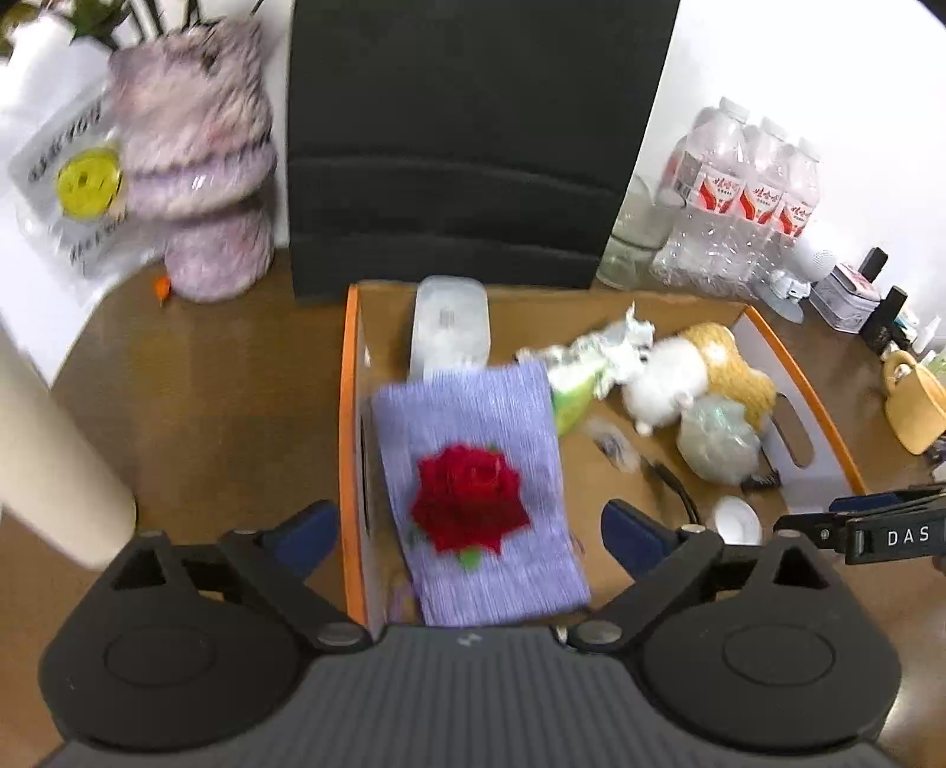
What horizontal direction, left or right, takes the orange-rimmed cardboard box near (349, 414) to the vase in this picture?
left
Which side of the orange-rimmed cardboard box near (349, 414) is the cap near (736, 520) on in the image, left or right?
right
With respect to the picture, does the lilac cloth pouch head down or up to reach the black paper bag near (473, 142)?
up
